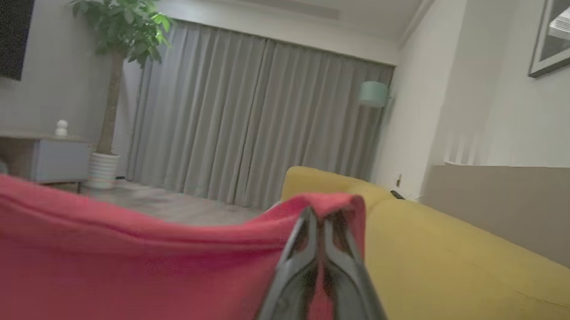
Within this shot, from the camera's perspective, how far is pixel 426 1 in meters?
2.41

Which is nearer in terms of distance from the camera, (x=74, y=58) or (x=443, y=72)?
(x=443, y=72)

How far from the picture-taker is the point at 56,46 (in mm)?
2655

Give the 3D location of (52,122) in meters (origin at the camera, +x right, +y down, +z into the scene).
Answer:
(-1.970, -0.308, 2.733)

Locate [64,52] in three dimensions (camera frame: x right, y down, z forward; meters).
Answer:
(-1.845, -0.894, 2.741)

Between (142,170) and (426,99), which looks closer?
(426,99)

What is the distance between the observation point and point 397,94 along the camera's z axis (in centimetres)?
295.6

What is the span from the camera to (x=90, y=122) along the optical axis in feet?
10.25

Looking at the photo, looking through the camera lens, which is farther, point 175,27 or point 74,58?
point 175,27

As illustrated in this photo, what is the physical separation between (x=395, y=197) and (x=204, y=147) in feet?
8.69

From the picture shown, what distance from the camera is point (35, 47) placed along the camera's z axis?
2486 mm

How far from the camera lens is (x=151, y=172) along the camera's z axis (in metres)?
3.70

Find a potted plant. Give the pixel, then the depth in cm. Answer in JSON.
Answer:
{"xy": [119, 18], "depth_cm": 281.5}

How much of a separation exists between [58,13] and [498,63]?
10.551 ft

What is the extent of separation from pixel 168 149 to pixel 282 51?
5.802ft

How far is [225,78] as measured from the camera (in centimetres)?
364.4

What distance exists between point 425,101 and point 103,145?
2.94 metres

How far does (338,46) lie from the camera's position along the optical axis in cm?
344.0
